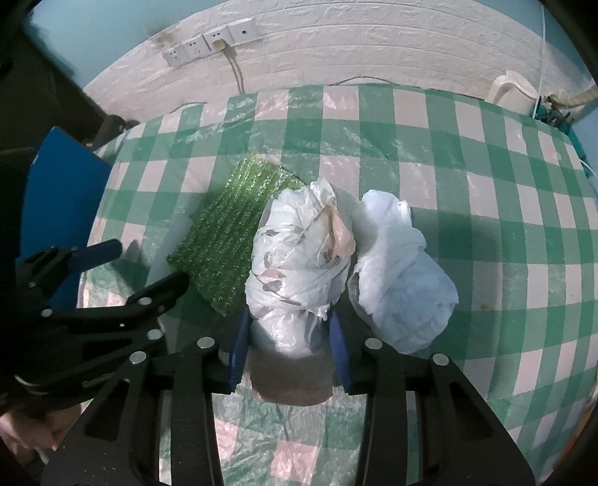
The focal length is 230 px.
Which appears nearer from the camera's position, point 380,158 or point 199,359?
point 199,359

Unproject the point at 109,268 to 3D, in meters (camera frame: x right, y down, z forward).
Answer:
(-0.174, 0.025, 0.173)

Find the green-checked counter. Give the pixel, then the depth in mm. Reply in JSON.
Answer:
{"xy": [467, 157], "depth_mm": 136}

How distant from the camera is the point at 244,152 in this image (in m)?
0.179

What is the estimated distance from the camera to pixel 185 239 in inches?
6.24

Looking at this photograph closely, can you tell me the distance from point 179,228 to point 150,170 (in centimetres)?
8.9

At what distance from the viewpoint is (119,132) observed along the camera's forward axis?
0.722m

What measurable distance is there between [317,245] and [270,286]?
0.026 metres

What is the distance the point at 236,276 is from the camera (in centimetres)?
14.6

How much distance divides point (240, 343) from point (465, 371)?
147 mm

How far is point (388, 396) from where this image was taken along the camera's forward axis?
1.97 inches

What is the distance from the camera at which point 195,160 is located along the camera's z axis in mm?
188

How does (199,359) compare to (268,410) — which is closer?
(199,359)

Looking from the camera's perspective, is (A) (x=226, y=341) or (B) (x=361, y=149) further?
(B) (x=361, y=149)

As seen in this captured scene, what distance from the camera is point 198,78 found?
0.616 metres

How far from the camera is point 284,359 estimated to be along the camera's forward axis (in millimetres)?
94

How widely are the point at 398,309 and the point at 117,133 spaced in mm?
1126

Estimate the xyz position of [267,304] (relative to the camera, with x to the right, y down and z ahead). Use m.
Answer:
(-0.009, 0.027, 0.096)

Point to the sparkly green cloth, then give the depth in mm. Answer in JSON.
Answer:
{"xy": [228, 239], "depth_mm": 153}
